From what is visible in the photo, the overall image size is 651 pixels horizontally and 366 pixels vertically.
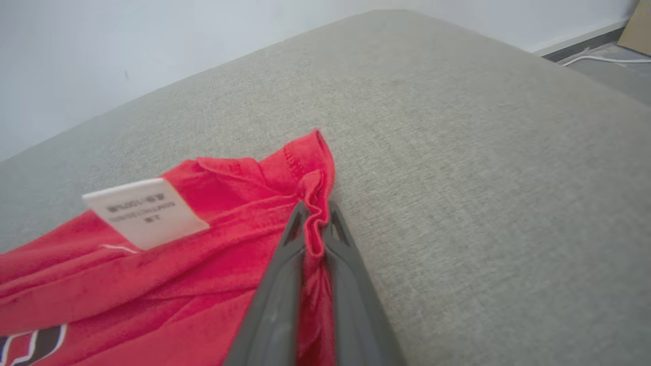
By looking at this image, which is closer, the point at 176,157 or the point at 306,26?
the point at 176,157

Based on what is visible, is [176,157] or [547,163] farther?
[176,157]

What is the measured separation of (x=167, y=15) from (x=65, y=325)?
44.2 centimetres

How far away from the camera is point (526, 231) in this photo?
0.312 feet

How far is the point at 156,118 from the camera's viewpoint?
0.220 metres

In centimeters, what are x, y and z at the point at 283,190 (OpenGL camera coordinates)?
(-2.0, -0.4, -12.5)

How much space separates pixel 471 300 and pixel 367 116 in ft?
0.368

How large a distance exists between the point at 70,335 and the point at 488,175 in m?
0.194

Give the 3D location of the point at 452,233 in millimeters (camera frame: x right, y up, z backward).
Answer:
(52, -20, -101)

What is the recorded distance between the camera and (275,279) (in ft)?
0.216

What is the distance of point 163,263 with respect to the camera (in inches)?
4.18

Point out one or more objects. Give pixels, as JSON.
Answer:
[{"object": "white label", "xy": [145, 213]}]

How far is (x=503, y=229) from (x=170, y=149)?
7.94 inches

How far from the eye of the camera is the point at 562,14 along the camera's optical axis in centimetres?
57.8

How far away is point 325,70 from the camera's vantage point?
0.212m

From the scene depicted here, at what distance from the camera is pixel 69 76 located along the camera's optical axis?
386 millimetres

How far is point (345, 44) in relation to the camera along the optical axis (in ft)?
0.817

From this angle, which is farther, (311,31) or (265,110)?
(311,31)
